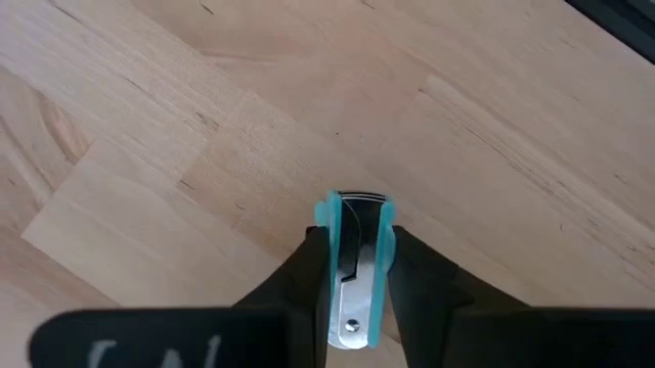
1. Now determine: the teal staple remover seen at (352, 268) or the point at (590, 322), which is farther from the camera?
The teal staple remover seen at (352, 268) is farther.
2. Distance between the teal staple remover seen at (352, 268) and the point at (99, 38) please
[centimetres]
~12.8 centimetres
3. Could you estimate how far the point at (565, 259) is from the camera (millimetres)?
133 millimetres or so.
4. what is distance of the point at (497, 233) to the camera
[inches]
Roughly 5.2 inches from the viewpoint.
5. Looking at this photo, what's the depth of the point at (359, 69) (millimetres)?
The depth is 131 millimetres.
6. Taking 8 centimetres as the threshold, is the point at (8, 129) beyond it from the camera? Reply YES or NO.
YES
